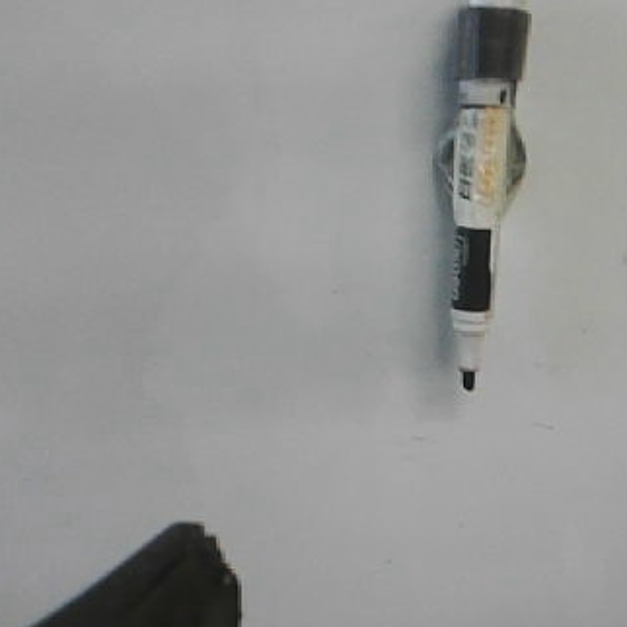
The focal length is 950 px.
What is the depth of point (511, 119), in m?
0.305
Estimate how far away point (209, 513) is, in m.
0.374
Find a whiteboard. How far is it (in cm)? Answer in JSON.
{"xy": [139, 254], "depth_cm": 34.0}
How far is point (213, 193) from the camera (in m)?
0.332
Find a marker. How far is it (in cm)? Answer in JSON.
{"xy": [485, 156], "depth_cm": 30.4}
